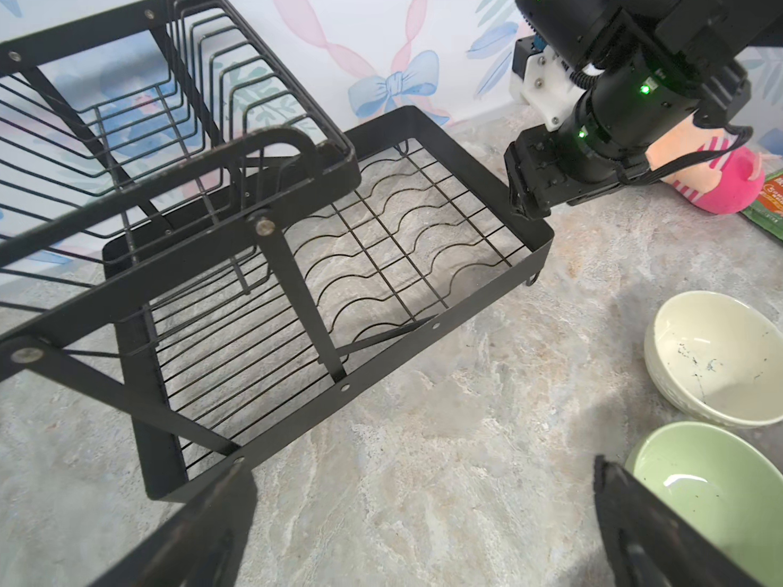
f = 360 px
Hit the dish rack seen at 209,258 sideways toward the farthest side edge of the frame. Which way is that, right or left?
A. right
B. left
A
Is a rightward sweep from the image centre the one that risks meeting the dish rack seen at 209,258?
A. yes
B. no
B
